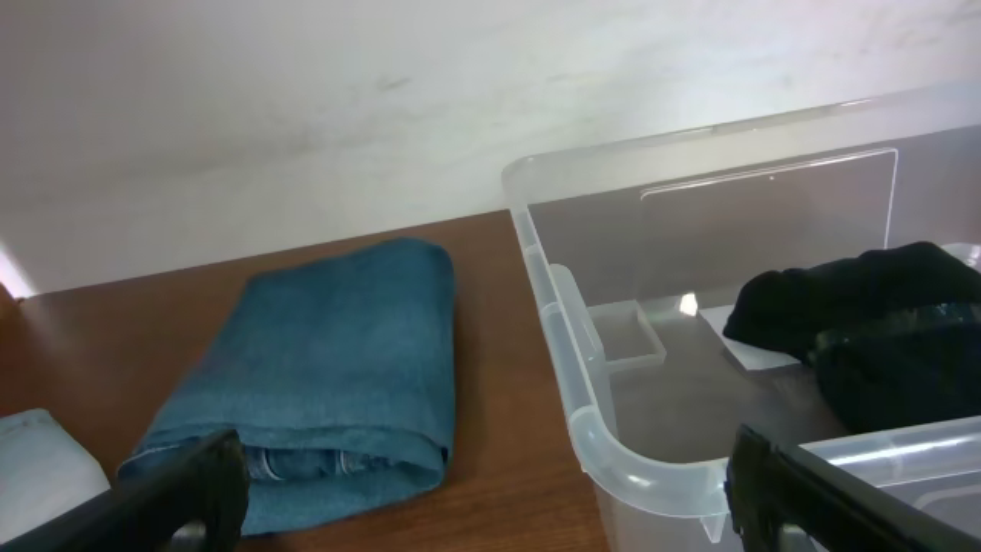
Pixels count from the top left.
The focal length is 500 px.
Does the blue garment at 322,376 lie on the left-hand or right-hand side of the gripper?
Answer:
Left.
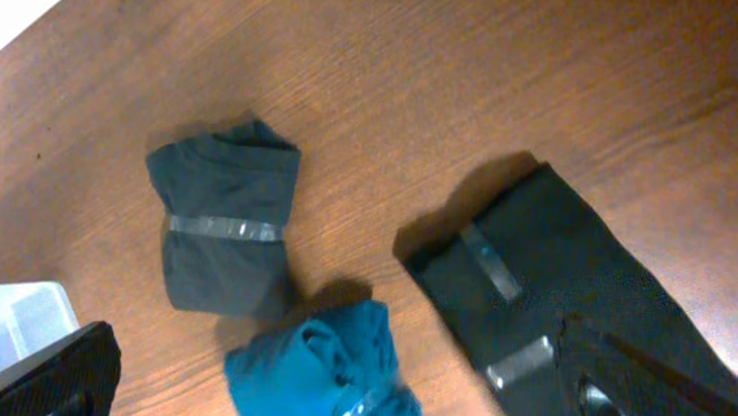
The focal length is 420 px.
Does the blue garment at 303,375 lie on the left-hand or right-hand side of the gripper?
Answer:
Left.
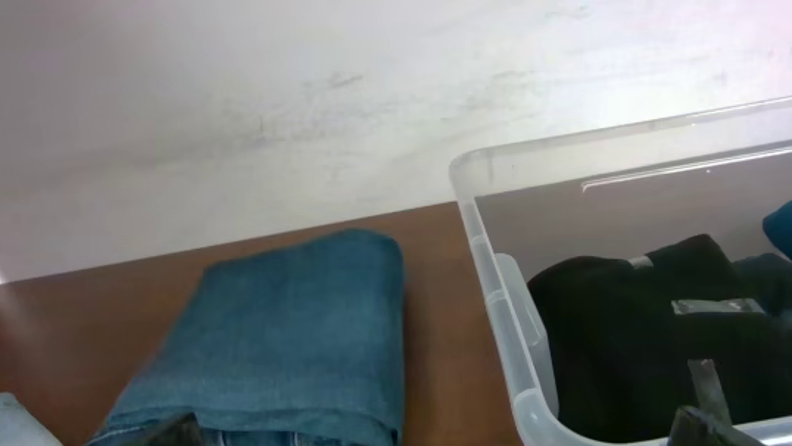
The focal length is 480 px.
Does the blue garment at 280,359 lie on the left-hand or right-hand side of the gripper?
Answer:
Left.
